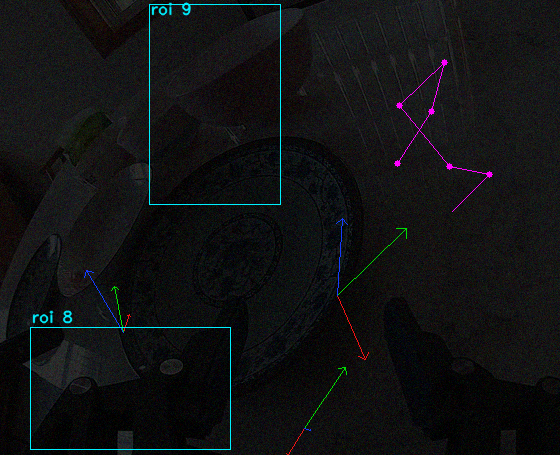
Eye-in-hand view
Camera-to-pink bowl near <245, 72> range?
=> 8.3 in
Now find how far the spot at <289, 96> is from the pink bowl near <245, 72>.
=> 2.0 in
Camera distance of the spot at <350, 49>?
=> 13.1 in
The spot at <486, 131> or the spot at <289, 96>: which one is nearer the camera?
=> The spot at <486, 131>
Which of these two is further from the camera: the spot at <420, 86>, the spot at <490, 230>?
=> The spot at <420, 86>
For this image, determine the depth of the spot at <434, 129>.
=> 7.8 in
